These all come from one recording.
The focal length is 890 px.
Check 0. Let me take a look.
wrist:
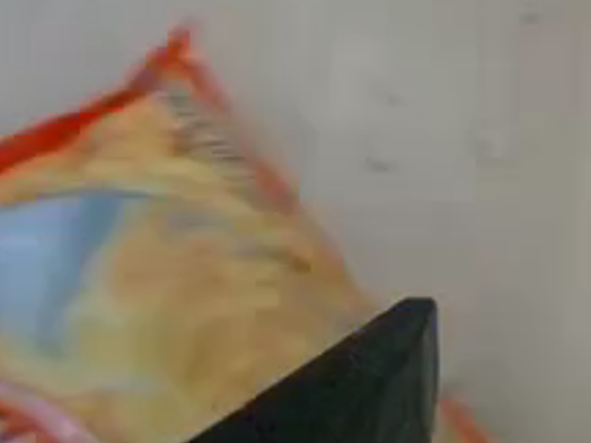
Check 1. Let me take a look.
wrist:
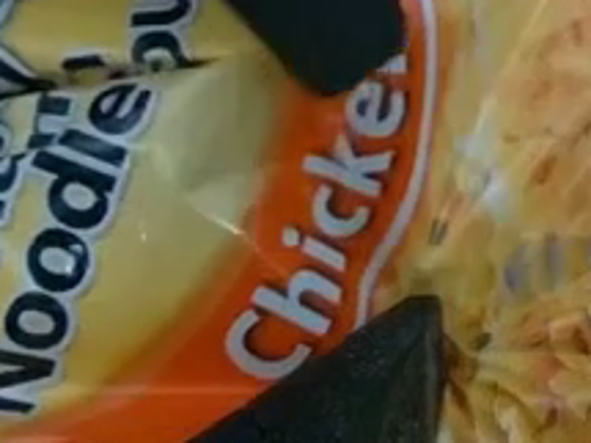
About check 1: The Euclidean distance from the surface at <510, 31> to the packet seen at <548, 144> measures 18 mm.
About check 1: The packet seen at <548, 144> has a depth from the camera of 115 mm.
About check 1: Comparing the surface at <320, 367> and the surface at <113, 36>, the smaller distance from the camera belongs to the surface at <320, 367>.
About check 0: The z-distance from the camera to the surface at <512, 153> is 171 mm.
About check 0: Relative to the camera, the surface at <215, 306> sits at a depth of 143 mm.
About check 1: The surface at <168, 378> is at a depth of 113 mm.
